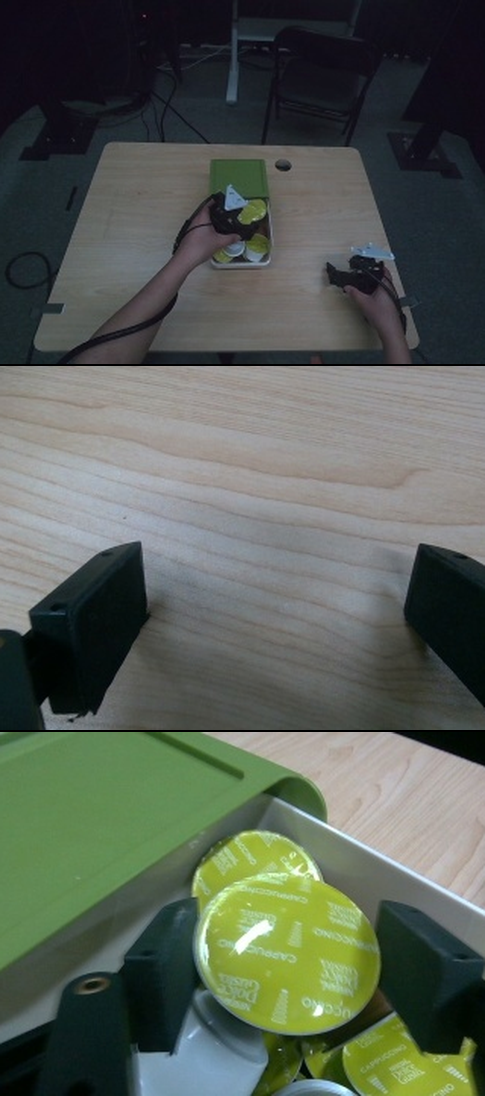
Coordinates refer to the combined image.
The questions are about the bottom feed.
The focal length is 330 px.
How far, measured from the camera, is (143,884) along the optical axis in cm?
12.0

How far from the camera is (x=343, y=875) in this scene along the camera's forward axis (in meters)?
0.128

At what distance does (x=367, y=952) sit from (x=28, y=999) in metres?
0.109

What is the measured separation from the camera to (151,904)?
131 millimetres

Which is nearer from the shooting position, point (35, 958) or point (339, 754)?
point (35, 958)

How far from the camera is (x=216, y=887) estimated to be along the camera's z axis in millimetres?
131

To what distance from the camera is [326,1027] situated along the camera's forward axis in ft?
0.261

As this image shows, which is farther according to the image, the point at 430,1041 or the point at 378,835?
the point at 378,835

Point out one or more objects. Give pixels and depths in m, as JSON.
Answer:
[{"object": "shiny yellow-green lid", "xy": [285, 952], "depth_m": 0.087}, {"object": "green lid", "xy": [66, 831], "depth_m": 0.114}]

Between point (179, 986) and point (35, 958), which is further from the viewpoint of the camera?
point (35, 958)

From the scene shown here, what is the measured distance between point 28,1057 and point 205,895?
0.257 feet

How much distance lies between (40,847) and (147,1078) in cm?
8.0

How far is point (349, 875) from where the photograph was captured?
12.6cm

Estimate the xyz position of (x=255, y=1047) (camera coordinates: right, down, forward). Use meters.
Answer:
(0.004, 0.042, 0.102)

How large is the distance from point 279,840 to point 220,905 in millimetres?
55

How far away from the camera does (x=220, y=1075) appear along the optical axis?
0.327 ft

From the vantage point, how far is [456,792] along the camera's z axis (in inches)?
12.43

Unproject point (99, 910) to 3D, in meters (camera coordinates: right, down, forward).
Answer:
(-0.047, -0.001, 0.111)
